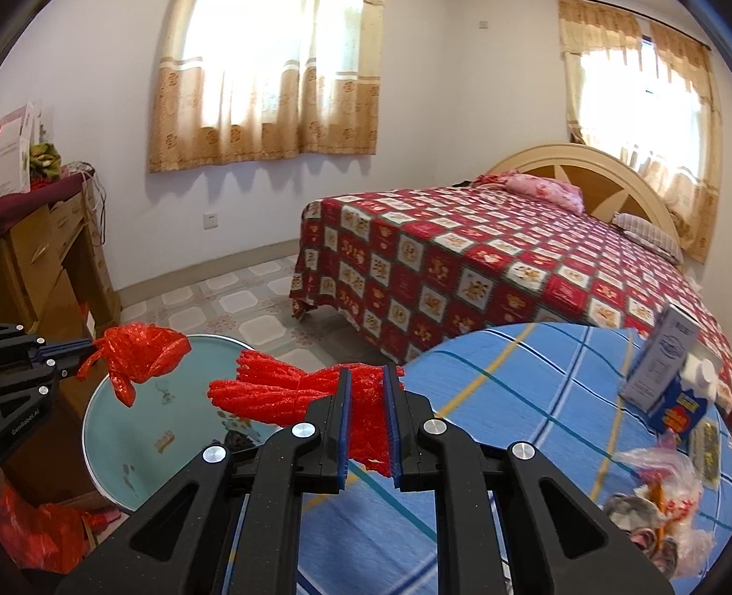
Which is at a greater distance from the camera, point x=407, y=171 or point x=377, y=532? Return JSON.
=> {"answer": "point x=407, y=171"}
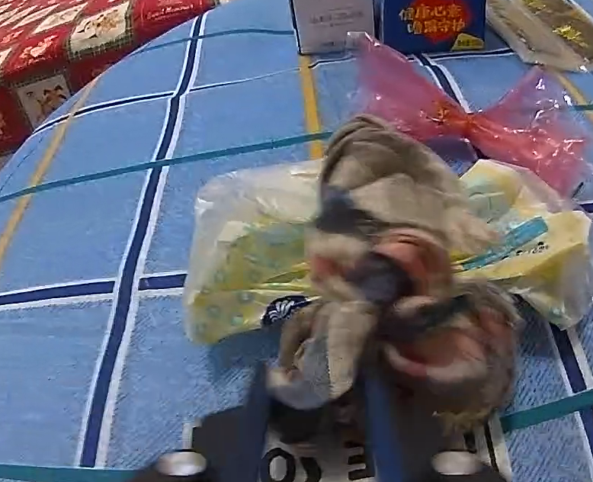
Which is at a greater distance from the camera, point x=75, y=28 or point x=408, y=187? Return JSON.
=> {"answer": "point x=75, y=28"}
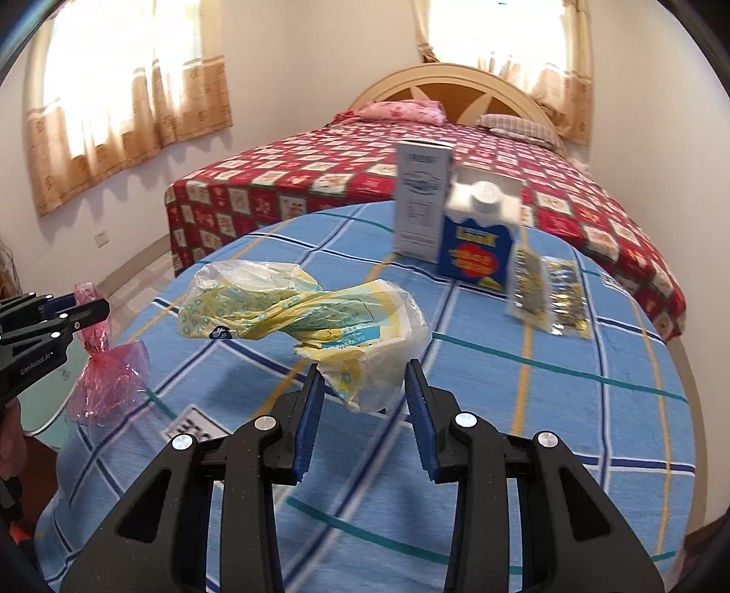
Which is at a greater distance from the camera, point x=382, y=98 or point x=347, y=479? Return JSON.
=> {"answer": "point x=382, y=98"}
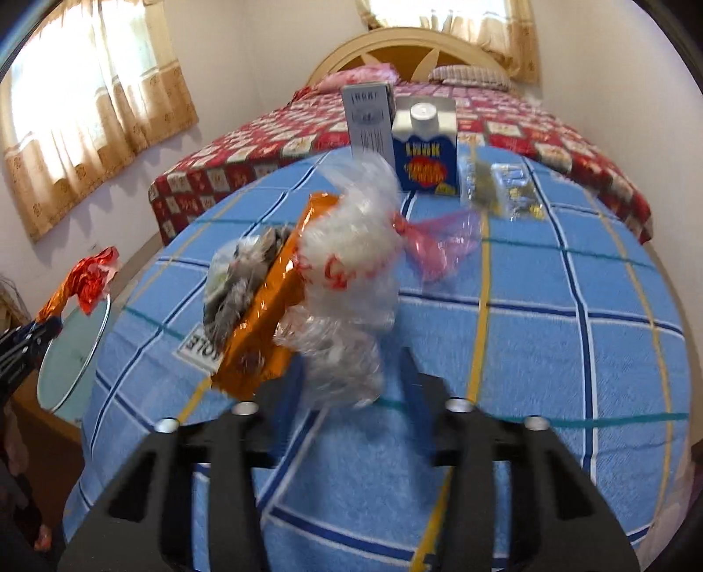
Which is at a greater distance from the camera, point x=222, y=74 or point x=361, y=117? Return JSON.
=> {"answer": "point x=222, y=74"}
